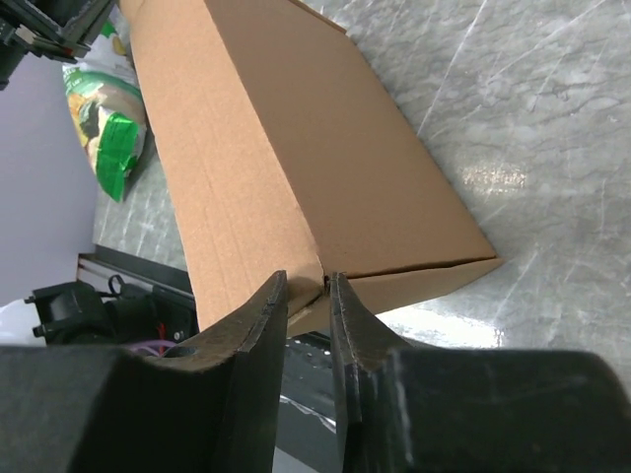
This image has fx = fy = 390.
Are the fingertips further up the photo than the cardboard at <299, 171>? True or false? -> false
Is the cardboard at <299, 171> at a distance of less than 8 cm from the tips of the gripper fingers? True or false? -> true
